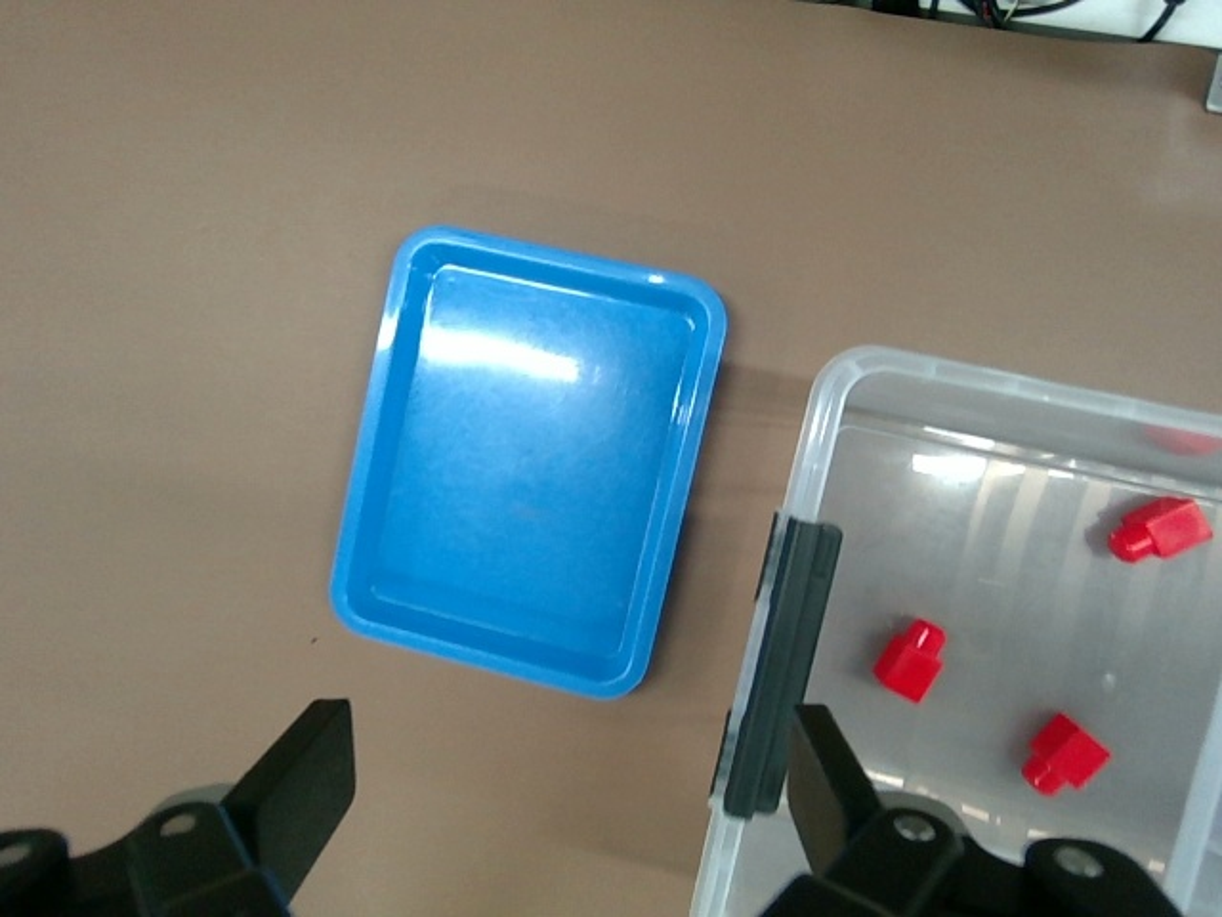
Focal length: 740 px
breadth of the blue tray at <526, 478>	26.6 cm.
the blue tray at <526, 478> observed depth	60.2 cm.
